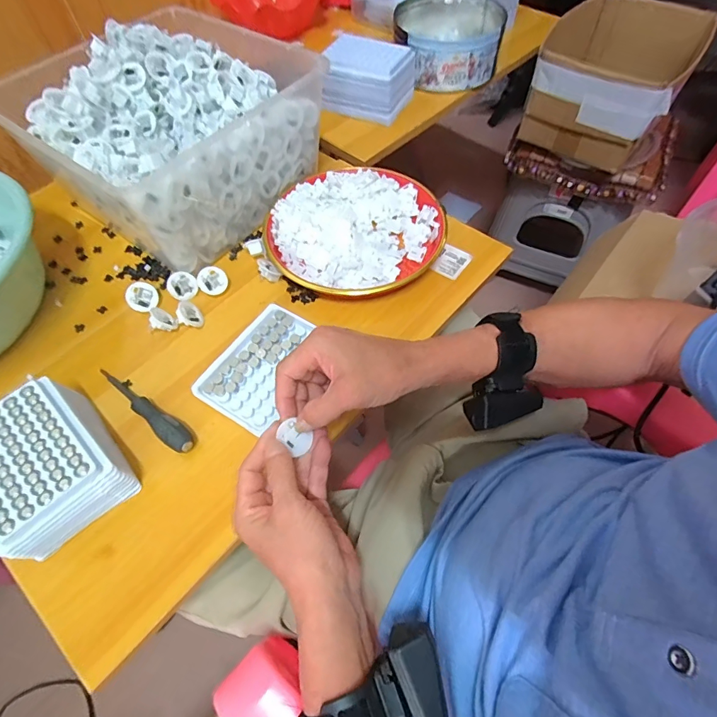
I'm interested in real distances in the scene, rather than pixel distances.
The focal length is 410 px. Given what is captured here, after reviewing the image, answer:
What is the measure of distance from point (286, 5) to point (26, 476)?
0.931 m

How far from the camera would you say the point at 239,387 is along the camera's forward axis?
0.415m

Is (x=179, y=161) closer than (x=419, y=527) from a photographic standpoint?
No

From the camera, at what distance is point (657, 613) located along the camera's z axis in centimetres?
19.4

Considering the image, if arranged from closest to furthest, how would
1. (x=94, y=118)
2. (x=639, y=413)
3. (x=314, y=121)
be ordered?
(x=639, y=413) < (x=94, y=118) < (x=314, y=121)

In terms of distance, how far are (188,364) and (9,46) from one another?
62.9 cm

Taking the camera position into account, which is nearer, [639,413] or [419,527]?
[419,527]

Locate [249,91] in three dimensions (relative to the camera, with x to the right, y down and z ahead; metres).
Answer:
(-0.128, -0.312, 0.512)

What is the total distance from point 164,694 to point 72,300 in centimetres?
66.8

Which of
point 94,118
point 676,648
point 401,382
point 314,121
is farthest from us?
point 314,121

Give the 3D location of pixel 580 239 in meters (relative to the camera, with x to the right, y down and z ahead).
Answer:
(0.488, -0.258, 0.920)

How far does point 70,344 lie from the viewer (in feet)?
1.500

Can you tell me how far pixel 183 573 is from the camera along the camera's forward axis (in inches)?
13.14

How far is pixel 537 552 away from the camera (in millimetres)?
270

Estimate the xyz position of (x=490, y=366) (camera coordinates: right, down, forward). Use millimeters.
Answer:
(114, 8, 354)

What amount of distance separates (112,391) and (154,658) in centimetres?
60.8

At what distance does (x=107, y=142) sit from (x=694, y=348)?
1.897 ft

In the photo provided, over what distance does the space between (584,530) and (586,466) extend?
0.248ft

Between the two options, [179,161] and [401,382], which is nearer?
[401,382]

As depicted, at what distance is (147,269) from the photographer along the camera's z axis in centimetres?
51.1

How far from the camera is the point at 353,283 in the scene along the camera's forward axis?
18.96 inches

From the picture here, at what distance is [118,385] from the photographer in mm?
428

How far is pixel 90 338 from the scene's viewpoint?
1.516ft
